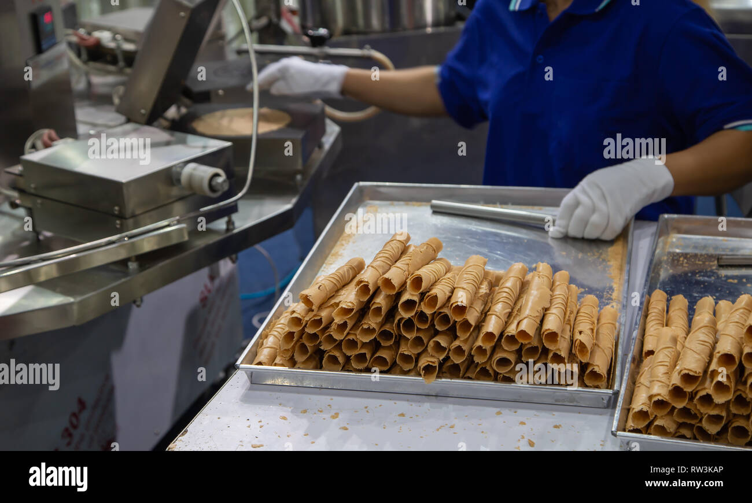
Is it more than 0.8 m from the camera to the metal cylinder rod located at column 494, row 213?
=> Yes
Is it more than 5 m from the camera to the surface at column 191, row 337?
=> No
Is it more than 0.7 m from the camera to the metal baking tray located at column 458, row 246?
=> Yes
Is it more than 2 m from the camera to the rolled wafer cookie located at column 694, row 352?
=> No
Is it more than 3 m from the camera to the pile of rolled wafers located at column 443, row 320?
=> No
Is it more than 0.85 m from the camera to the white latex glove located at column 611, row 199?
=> Yes
